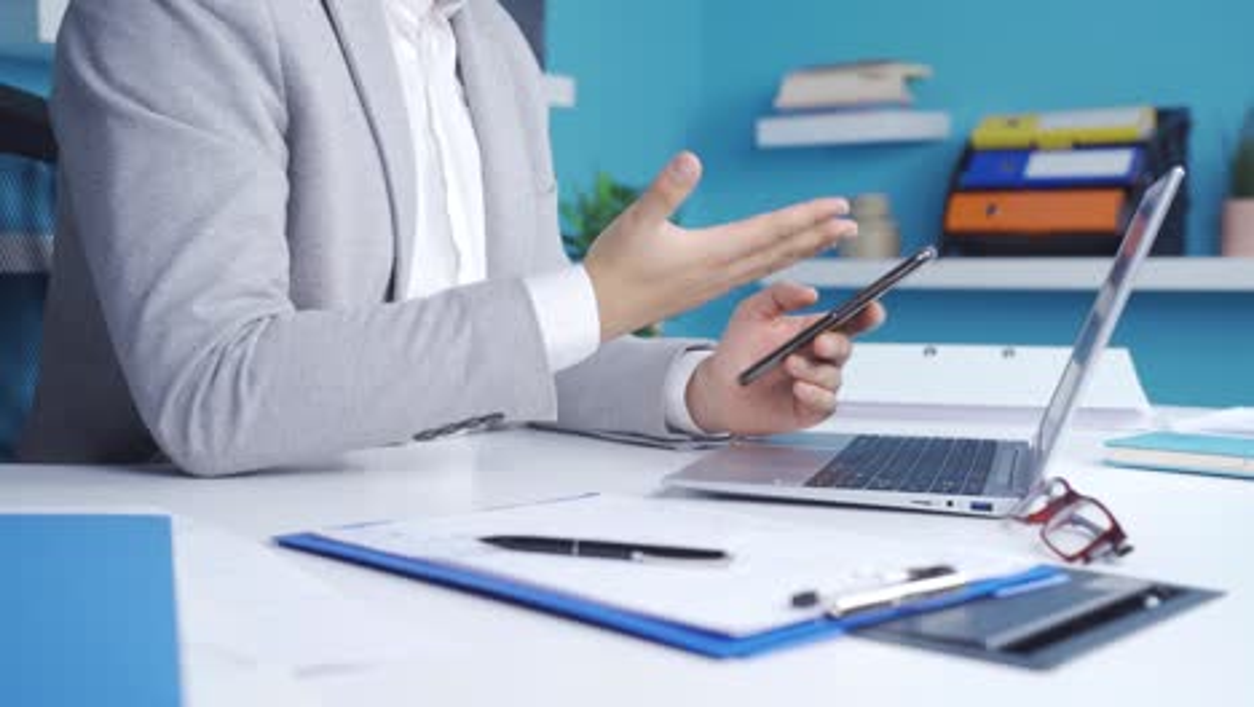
**Of the black pen at pixel column 606, row 550 and the laptop, is the latter farther from the camera?
a: Yes b: No**
a

**Work out how far the black smartphone at pixel column 837, row 314 is from the camera's viewpoint.
a: 0.94 m b: 1.49 m**
b

**Let me know the depth of point column 113, row 111.
a: 0.75 m b: 2.97 m c: 1.50 m d: 0.38 m**
c

